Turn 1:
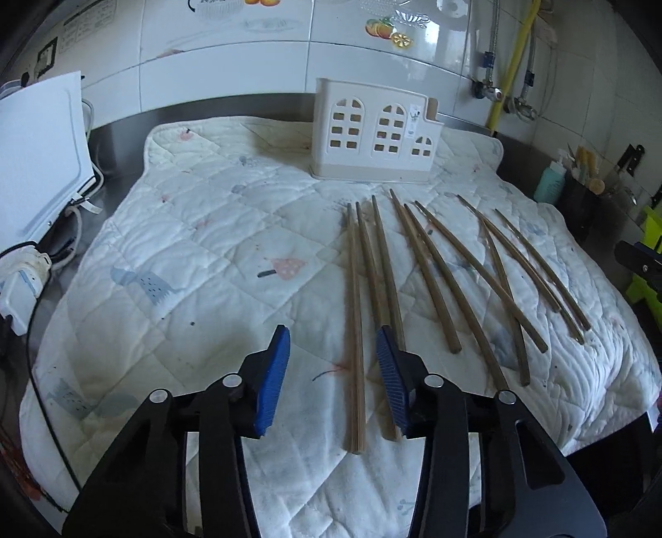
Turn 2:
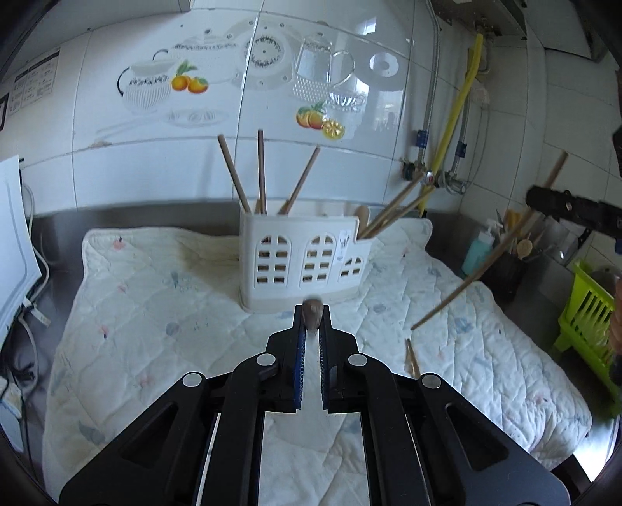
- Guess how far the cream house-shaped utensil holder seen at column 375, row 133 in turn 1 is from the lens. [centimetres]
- about 30.7 cm
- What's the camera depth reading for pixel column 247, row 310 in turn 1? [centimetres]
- about 16.3 cm
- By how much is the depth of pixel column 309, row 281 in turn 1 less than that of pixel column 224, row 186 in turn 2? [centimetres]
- 20.2 cm
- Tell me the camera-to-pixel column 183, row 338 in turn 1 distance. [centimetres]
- about 13.9 cm
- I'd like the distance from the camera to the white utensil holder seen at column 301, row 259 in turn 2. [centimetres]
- about 30.9 cm
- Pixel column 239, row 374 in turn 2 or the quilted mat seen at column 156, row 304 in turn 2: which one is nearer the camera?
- pixel column 239, row 374 in turn 2
